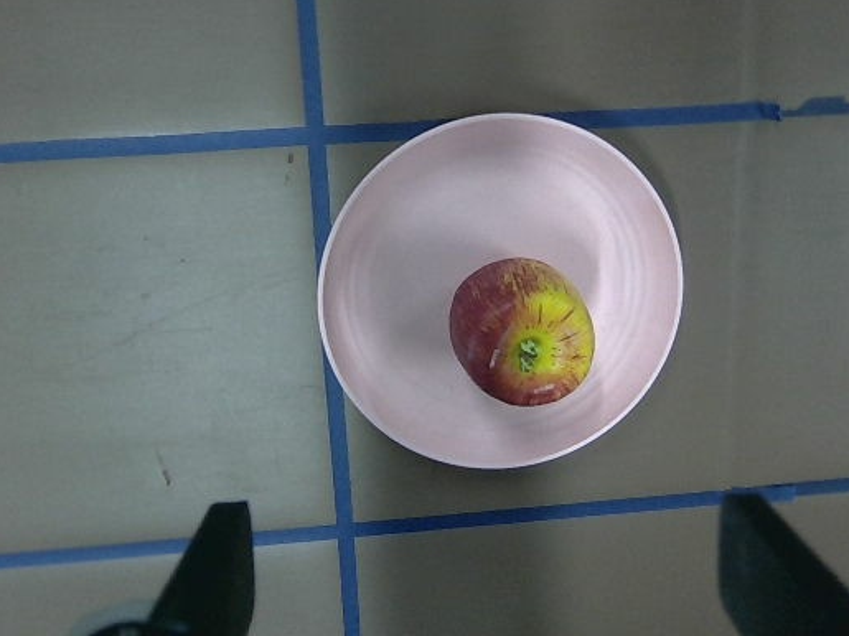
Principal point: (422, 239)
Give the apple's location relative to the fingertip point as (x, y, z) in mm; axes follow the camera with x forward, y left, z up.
188, -33, 21
